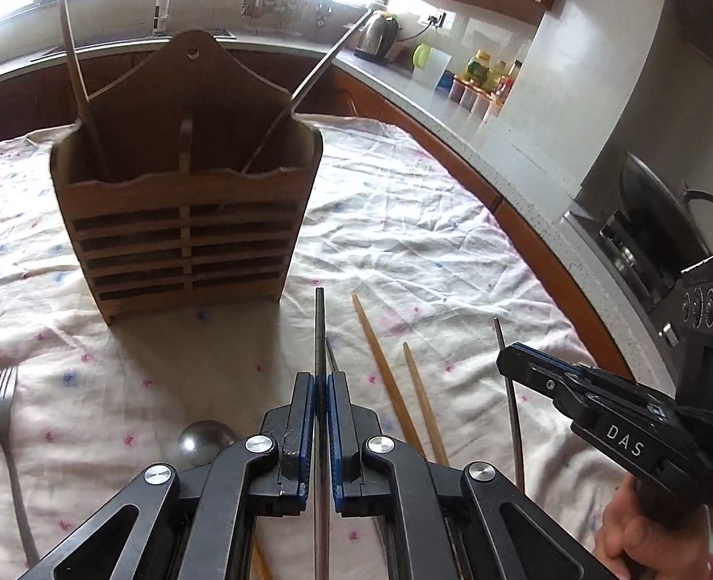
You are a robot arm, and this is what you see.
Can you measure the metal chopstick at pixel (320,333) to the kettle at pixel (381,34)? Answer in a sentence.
The segment joining the metal chopstick at pixel (320,333) and the kettle at pixel (381,34) has a length of 139.3cm.

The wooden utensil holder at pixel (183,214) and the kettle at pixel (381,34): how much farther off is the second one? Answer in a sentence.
The kettle at pixel (381,34) is farther from the camera than the wooden utensil holder at pixel (183,214) by 88.2cm.

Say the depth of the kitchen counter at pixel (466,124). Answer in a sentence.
From where the picture was taken, the kitchen counter at pixel (466,124) is about 74.6cm away.

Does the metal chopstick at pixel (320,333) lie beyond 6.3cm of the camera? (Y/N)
Y.

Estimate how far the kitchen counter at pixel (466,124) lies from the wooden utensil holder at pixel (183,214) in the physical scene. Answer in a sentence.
The direct distance between the wooden utensil holder at pixel (183,214) and the kitchen counter at pixel (466,124) works out to 80.2cm.

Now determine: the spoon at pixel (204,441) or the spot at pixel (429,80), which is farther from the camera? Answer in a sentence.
Of the spoon at pixel (204,441) and the spot at pixel (429,80), the one farther from the camera is the spot at pixel (429,80).

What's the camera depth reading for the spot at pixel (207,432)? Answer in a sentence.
In this image, the depth of the spot at pixel (207,432) is roughly 17.0cm.

